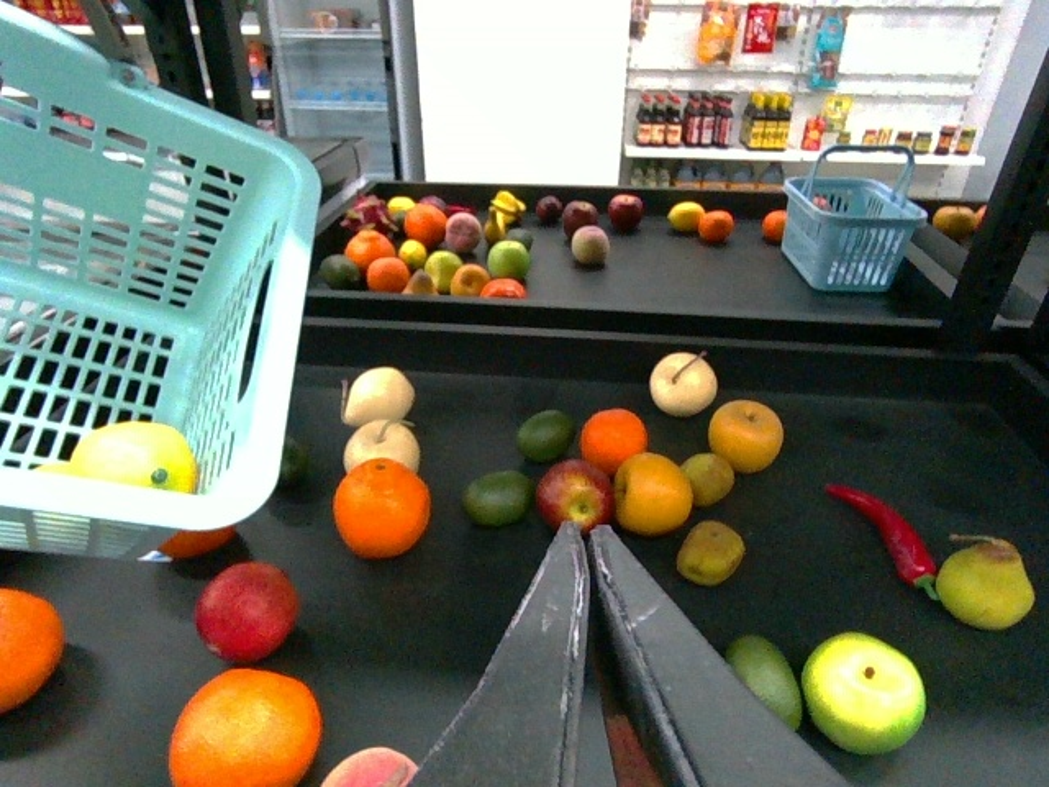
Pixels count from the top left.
- Could you tell me whether the pear would fit into a gap 1.4 inches wide?
(A) No (B) Yes
- A
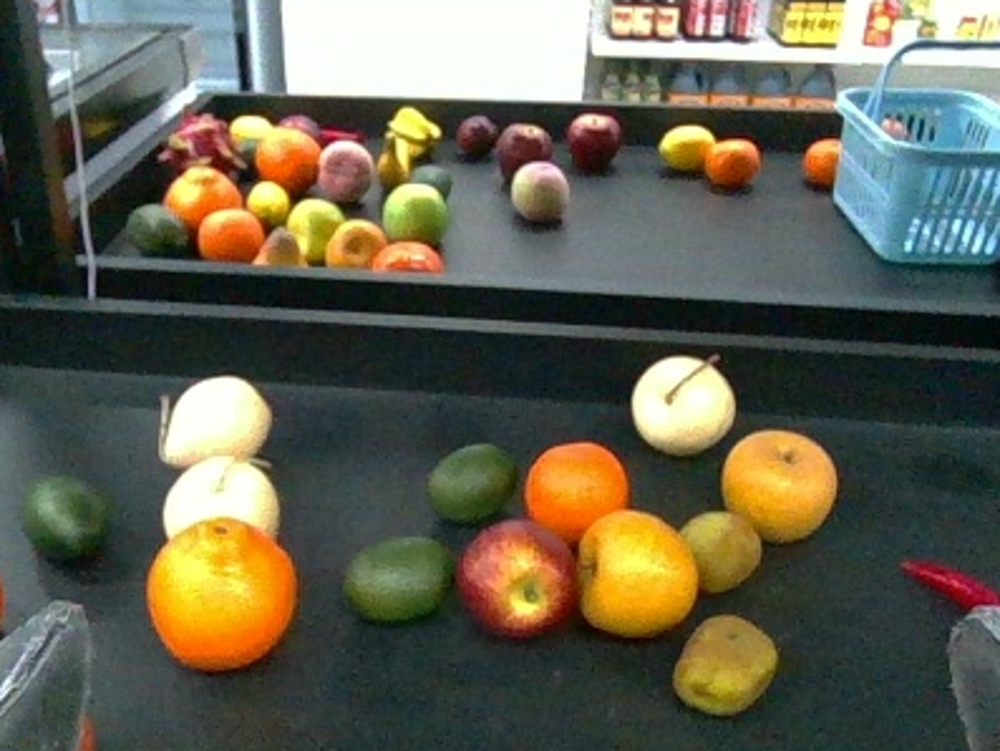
- Could you tell me whether the red apple would fit into a gap 4.7 inches wide?
(A) Yes (B) No
- A
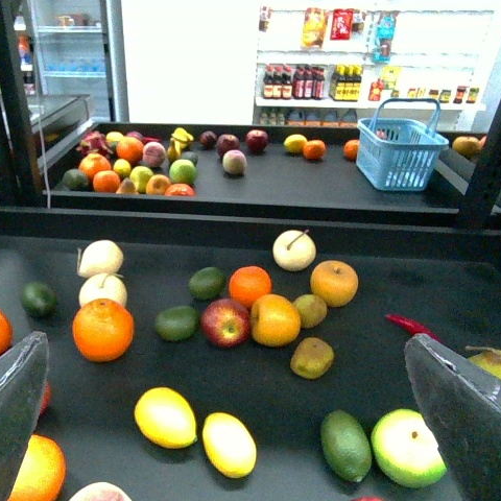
- Could you tell me whether the lemon would fit into a gap 0.95 inches wide?
(A) No (B) Yes
- A
